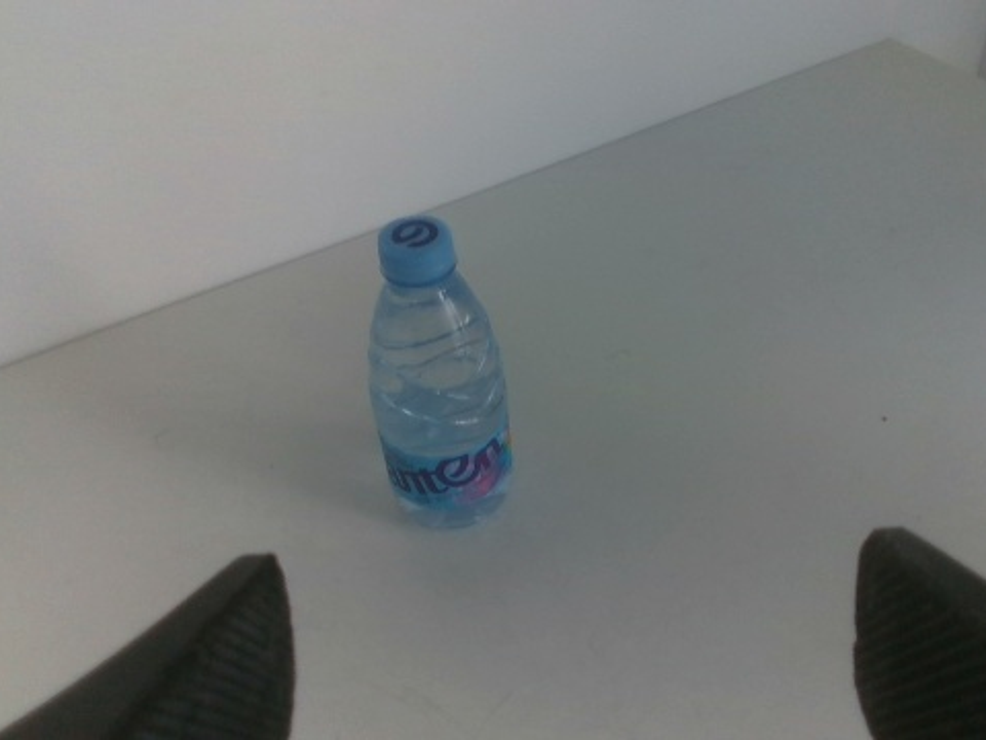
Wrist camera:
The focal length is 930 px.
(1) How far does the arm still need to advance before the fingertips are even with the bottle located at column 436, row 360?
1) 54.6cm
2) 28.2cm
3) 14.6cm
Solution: 2)
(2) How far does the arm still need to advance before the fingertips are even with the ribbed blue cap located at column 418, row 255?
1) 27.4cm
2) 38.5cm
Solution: 1)
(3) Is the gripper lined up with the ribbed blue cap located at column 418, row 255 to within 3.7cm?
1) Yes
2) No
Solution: 2)
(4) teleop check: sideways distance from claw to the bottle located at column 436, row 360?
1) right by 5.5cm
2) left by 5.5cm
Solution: 2)
